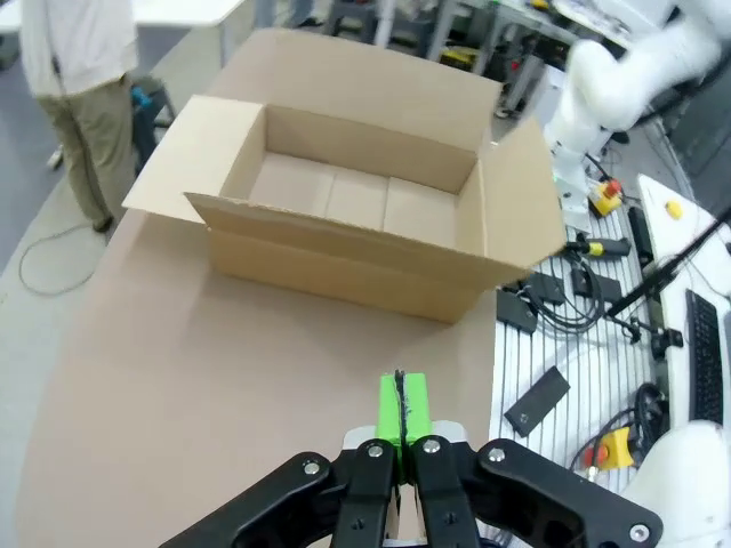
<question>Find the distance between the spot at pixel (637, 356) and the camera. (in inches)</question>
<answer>31.7</answer>
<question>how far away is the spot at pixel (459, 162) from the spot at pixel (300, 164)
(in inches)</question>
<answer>10.5</answer>
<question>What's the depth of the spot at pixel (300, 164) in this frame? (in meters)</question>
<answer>0.681</answer>
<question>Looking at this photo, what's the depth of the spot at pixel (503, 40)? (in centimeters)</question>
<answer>245.1</answer>
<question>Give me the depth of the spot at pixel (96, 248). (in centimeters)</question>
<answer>148.4</answer>
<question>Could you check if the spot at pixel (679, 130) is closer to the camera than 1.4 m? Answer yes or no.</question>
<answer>No</answer>
